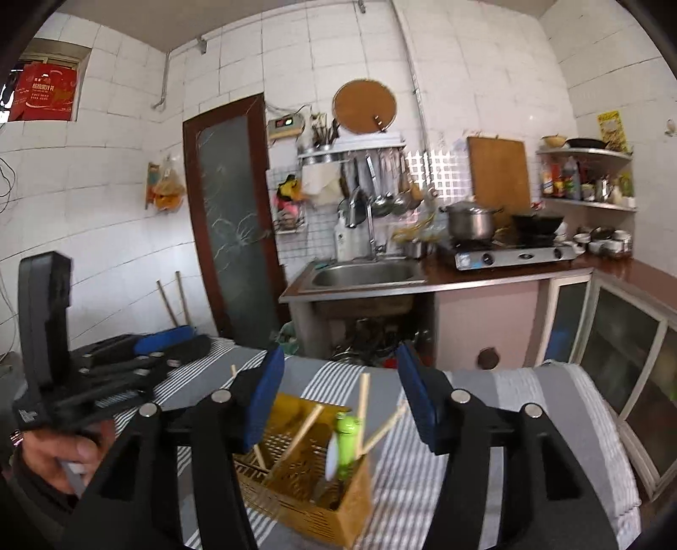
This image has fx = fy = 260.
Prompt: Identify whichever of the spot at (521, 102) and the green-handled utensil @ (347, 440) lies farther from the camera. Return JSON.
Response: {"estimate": "spot at (521, 102)"}

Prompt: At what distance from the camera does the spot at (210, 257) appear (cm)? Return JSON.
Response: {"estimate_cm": 166}

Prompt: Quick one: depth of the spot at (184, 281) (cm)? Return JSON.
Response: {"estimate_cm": 171}

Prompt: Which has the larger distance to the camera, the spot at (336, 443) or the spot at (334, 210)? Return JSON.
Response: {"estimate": "spot at (334, 210)"}

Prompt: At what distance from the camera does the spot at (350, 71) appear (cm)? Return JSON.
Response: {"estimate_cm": 121}

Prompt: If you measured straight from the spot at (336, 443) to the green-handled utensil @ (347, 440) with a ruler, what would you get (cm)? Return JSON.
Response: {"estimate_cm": 1}

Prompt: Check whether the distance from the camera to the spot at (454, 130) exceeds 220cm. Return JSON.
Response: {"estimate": false}

